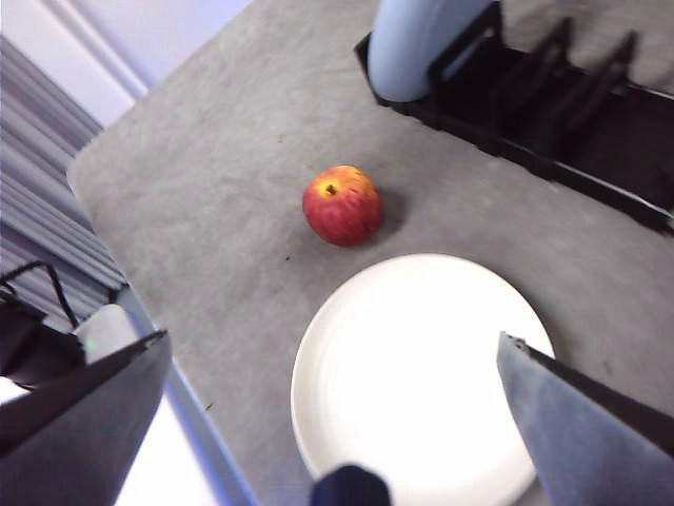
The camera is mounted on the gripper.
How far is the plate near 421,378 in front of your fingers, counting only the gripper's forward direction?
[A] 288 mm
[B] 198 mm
B

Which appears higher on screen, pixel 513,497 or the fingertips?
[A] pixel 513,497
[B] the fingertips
B

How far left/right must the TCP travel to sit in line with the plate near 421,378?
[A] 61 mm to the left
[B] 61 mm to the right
B

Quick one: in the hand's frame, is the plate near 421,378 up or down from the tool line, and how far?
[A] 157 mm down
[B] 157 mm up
A

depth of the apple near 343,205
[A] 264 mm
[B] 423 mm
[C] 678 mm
B

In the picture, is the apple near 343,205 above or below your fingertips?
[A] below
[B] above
B

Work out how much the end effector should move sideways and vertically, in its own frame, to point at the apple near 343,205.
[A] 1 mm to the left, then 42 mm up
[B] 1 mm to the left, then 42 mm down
B

